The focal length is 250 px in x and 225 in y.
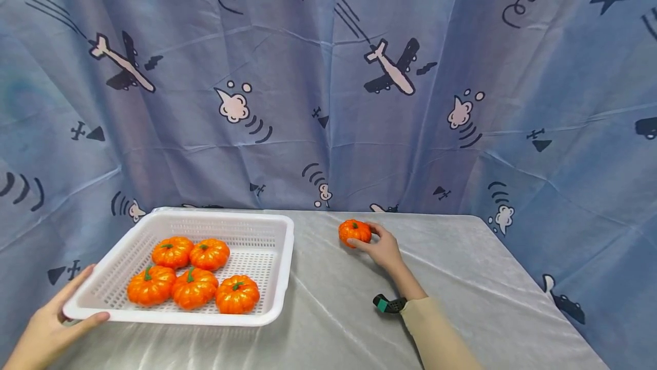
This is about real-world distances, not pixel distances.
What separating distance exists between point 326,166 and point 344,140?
9.2 centimetres

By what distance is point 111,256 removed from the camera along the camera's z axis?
18.71 inches

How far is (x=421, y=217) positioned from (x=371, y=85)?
1.456 ft

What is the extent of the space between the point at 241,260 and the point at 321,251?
19.8 cm

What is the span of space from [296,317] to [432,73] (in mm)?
637

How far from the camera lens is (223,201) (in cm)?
74.2

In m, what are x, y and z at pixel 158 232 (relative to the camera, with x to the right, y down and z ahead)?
(-0.378, 0.124, 0.582)

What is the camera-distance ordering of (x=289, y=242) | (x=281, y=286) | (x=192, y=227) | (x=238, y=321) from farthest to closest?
1. (x=192, y=227)
2. (x=289, y=242)
3. (x=281, y=286)
4. (x=238, y=321)

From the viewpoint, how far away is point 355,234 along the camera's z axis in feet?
1.956

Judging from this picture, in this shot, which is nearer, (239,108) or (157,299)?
(157,299)

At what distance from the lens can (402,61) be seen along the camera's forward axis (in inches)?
21.81

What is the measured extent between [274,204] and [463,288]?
536 mm

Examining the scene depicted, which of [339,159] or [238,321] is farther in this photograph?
[339,159]

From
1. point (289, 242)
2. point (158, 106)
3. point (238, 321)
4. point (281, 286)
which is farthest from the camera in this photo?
point (158, 106)

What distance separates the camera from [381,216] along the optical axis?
73.8 cm

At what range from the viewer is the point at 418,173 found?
685 millimetres

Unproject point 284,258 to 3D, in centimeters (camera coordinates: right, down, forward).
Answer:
(-6.7, 15.9, 48.8)

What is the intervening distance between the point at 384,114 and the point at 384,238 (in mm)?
336

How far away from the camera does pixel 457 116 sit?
0.626 meters

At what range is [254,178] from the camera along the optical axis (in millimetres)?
706

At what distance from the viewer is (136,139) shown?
2.097 feet

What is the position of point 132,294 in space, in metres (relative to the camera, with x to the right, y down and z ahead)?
(-0.351, 0.228, 0.464)

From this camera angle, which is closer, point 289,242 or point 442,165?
point 289,242
